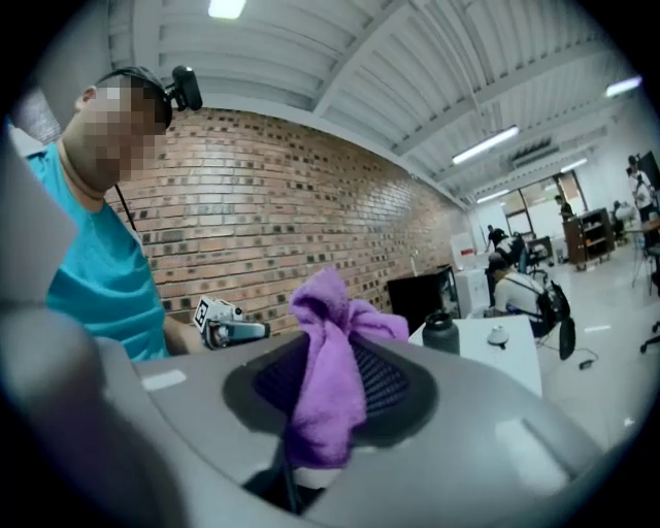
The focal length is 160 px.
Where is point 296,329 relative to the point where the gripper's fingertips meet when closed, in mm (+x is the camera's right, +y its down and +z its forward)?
(-179, 314, 652)

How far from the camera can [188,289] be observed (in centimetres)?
52.8

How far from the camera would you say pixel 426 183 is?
8.142ft

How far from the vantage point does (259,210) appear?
0.779 meters

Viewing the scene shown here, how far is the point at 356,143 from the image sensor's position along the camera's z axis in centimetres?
145.6

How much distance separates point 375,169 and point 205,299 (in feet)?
5.900

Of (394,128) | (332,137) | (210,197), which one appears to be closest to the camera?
(210,197)

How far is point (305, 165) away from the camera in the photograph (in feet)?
3.325

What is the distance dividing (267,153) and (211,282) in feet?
2.789

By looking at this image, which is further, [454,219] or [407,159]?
[454,219]

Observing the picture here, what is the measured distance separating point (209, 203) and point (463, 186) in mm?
5638

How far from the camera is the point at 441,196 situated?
2948 millimetres

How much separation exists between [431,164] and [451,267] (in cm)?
280.5

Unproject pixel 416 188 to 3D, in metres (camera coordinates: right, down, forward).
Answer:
(1.268, -1.071, 2.081)

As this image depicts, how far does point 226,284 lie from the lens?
0.626 metres

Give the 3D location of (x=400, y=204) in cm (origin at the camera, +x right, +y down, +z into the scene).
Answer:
(77.6, -61.6, 163.9)

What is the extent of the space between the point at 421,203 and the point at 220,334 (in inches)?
99.69

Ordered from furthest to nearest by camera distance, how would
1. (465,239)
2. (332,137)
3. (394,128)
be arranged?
1. (394,128)
2. (465,239)
3. (332,137)

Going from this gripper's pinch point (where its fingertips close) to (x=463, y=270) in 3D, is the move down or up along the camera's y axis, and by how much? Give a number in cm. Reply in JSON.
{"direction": "down", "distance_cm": 8.7}

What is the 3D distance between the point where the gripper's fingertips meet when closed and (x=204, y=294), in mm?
724

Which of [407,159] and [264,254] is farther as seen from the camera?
[407,159]

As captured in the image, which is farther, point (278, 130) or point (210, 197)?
point (278, 130)

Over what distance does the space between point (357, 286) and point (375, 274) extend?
21.3cm

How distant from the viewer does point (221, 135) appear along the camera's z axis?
2.306 feet

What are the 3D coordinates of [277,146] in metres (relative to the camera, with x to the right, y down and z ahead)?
(-0.379, -0.780, 0.919)

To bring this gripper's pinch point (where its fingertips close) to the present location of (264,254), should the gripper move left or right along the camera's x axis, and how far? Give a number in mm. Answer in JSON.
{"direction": "left", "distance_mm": 336}

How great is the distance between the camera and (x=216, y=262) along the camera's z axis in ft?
2.025
